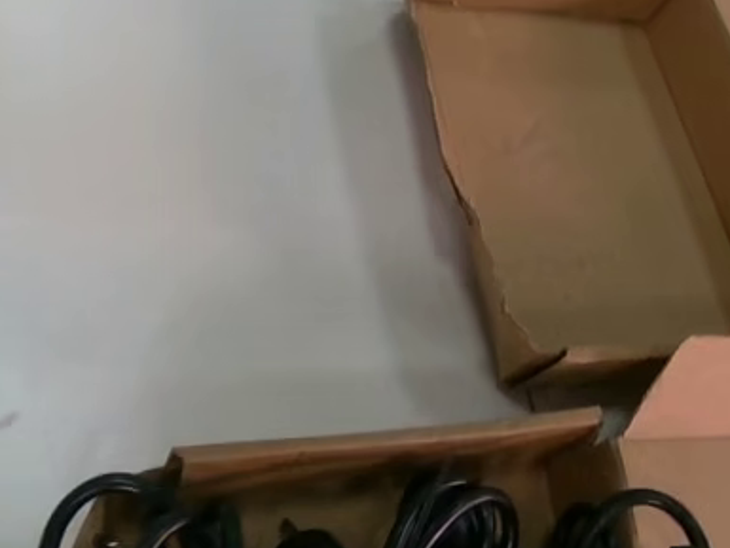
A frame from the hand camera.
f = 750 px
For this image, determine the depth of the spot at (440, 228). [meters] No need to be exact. Approximately 0.39 m.
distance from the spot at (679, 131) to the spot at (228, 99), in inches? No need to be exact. Approximately 11 in.
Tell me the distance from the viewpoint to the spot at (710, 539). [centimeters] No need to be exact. Approximately 32 cm.
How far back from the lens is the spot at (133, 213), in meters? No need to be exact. Approximately 0.34 m.
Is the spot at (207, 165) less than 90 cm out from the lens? Yep.
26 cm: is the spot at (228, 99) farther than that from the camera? Yep.
